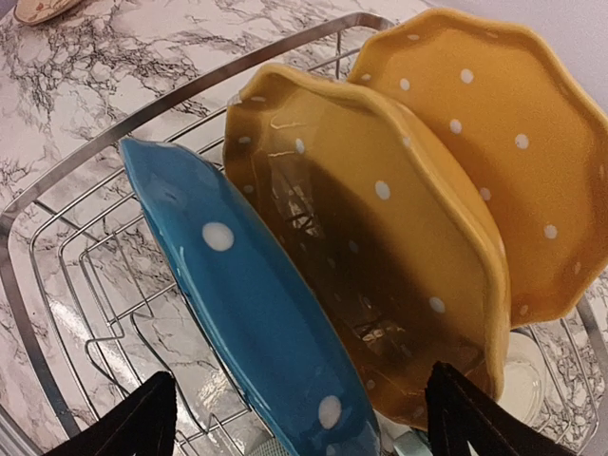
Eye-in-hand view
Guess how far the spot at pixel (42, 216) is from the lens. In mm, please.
Approx. 264 mm.
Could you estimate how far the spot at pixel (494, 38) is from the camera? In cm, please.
Approx. 11.3 cm.
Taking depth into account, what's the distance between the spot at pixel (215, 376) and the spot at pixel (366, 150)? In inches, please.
Approx. 8.5 in.
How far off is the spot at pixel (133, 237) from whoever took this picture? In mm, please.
Approx. 263 mm.
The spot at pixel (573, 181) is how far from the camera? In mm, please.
Approx. 112 mm.
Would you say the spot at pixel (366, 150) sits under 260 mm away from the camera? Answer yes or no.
Yes.
